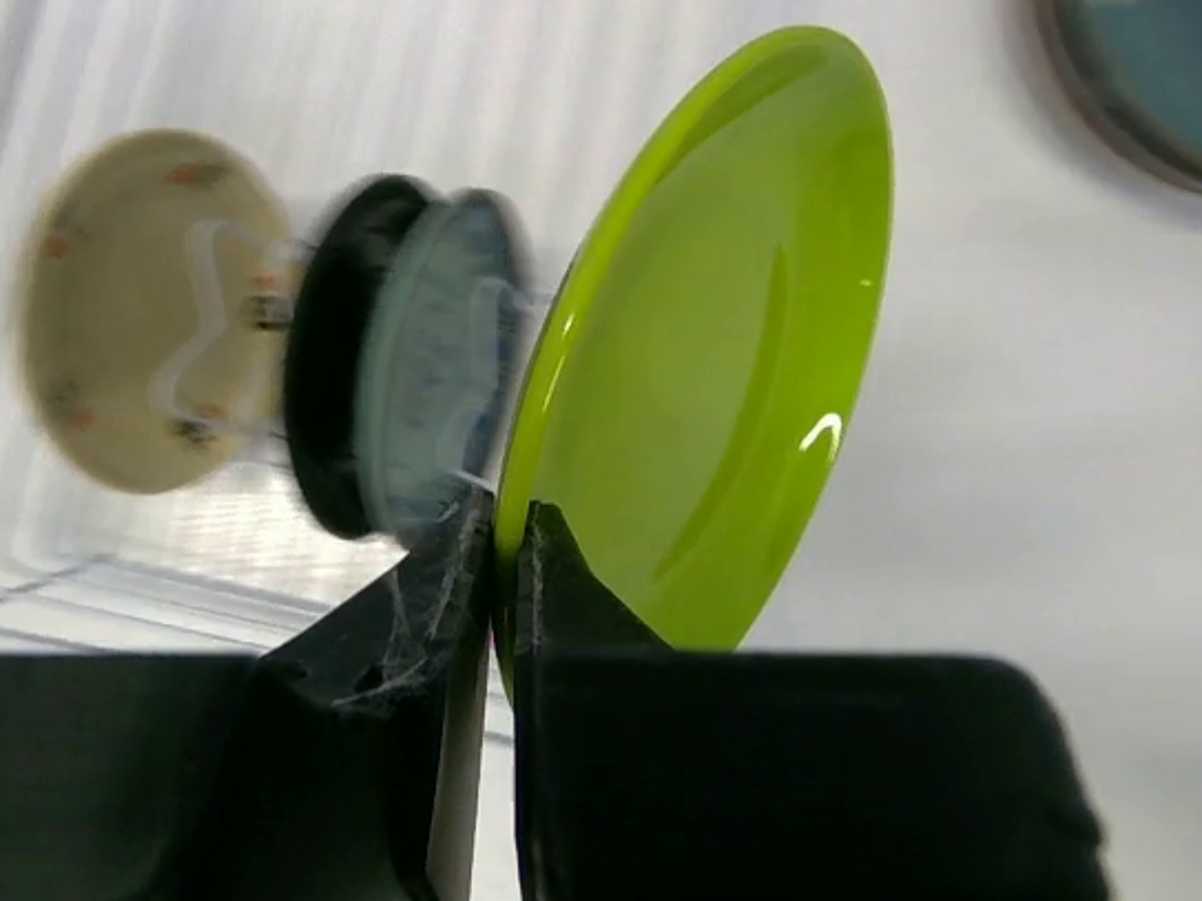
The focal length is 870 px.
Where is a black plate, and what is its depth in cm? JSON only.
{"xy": [357, 246], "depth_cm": 31.2}
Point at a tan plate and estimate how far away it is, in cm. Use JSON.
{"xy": [151, 361], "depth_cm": 36.7}
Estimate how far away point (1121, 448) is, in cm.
44.0
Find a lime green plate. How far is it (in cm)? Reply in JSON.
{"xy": [687, 399], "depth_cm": 19.8}
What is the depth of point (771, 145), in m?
0.176
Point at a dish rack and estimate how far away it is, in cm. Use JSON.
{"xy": [457, 34], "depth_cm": 45.6}
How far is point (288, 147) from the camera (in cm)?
44.4
